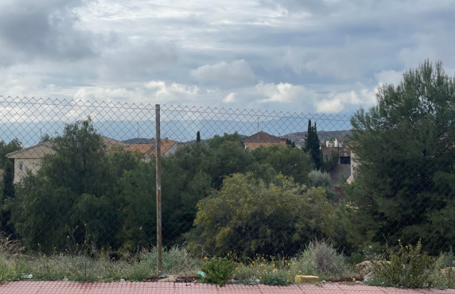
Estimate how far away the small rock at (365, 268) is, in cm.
677.3
